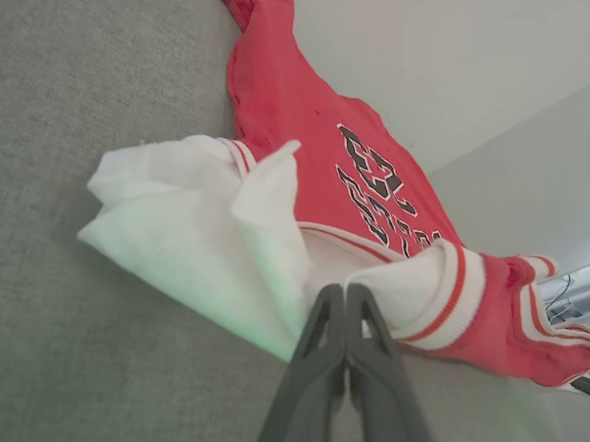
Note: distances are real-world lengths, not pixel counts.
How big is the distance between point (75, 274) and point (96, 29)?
0.403 feet

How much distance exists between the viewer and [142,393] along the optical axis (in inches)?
5.52

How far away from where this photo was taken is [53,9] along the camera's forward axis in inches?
7.23

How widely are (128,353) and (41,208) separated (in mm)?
56

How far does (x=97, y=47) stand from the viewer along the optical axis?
0.627ft

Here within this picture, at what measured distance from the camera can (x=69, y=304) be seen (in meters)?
0.14

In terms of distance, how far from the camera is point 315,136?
0.959ft

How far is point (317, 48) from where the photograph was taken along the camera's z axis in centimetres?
56.7

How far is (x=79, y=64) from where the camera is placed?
7.05 inches

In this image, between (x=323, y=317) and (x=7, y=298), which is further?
(x=7, y=298)

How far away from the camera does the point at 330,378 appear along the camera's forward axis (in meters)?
0.07

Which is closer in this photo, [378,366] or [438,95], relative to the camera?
[378,366]

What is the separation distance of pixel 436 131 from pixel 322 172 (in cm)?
52.6

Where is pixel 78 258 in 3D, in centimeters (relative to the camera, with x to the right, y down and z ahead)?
(-7.3, 1.3, 14.3)

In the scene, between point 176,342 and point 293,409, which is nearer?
point 293,409

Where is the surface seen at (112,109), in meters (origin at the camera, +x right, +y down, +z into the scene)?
(-0.077, -0.048, 0.180)

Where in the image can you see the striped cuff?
[440, 298]
